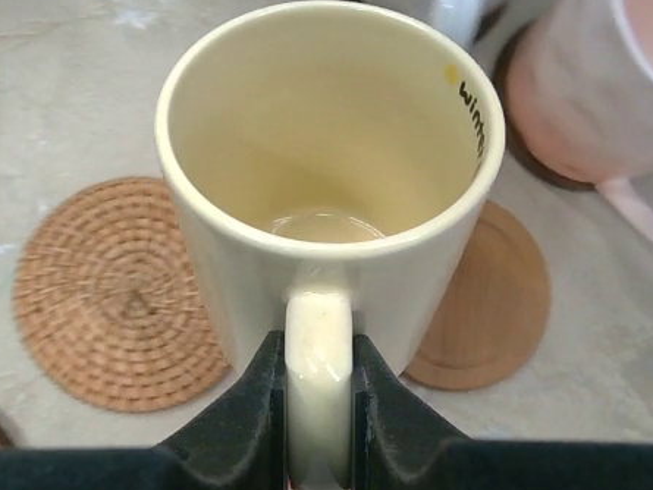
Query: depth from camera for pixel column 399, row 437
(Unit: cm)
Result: 8.0
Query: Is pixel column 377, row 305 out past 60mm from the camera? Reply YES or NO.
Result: YES
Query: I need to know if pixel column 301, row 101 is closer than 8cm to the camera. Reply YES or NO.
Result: NO
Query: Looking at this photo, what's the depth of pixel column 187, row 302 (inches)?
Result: 9.6
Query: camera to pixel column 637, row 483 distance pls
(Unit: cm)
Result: 3.2
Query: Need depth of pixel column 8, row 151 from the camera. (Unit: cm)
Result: 24.9
